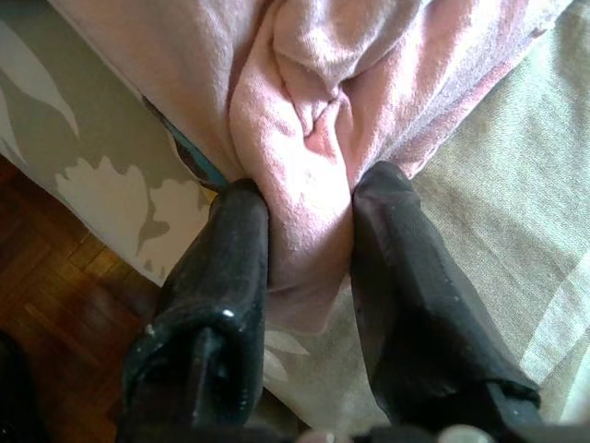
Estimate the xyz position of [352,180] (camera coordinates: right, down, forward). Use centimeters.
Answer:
(1.4, -0.9, 8.2)

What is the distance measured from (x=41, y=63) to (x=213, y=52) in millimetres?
67

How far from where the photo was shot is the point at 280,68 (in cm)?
7.3

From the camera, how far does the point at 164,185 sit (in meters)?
0.11

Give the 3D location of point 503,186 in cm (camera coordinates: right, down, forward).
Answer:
(6.4, -1.0, 10.9)

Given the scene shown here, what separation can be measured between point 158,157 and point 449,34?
0.259ft

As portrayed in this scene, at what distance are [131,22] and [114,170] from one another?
54mm

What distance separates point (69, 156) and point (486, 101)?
131mm

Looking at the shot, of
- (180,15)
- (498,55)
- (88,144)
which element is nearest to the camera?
(180,15)

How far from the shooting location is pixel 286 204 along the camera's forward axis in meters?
0.07

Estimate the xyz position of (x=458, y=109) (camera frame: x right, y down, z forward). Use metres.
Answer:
(0.046, -0.030, 0.099)

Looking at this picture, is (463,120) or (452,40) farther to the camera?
(463,120)

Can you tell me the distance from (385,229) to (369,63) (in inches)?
1.42

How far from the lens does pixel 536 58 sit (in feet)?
0.35

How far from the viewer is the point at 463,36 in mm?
77

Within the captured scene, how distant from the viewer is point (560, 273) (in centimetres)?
11.1

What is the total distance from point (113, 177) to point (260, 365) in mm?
82

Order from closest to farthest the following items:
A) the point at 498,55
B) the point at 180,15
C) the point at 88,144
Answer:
the point at 180,15
the point at 498,55
the point at 88,144

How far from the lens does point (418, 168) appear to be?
103 mm

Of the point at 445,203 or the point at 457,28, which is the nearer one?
the point at 457,28

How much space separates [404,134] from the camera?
0.09 meters

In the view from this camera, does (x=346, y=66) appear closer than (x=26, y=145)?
Yes

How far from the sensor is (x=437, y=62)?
0.08 m
